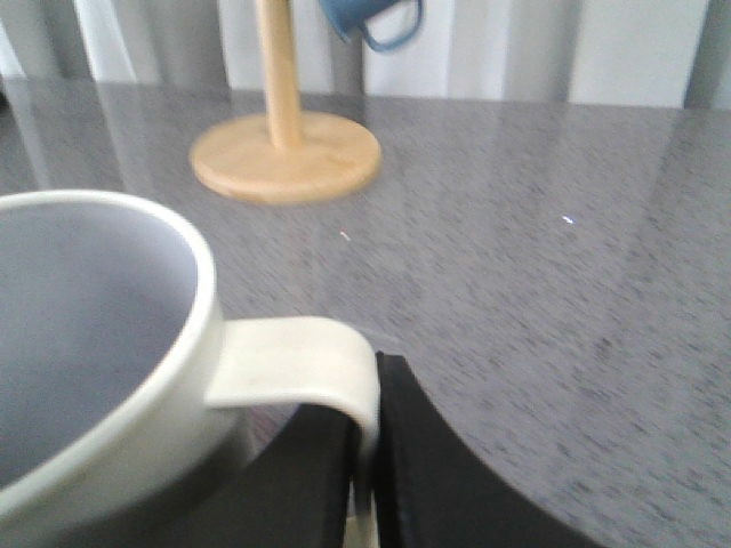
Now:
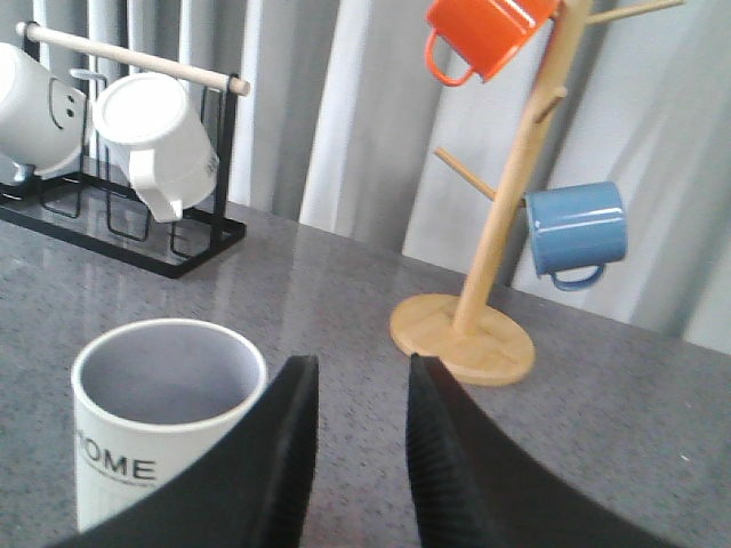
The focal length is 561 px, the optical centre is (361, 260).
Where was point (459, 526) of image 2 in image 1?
on the gripper
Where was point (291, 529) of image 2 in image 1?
on the gripper
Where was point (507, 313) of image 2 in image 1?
[355, 118]
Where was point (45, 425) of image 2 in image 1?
out of view
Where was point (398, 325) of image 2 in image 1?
[199, 159]
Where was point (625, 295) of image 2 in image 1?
[492, 65]
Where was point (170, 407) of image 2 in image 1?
out of view
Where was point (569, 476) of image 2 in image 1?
[416, 274]
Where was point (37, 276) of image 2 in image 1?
out of view
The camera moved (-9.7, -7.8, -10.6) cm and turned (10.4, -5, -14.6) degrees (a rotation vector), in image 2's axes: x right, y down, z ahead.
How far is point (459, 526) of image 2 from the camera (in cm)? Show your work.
Match in image 1: it moves with the camera, so can't triangulate
Depth ≈ 6.9 cm
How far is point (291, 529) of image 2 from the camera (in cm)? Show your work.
Match in image 1: it moves with the camera, so can't triangulate
Depth ≈ 8.2 cm
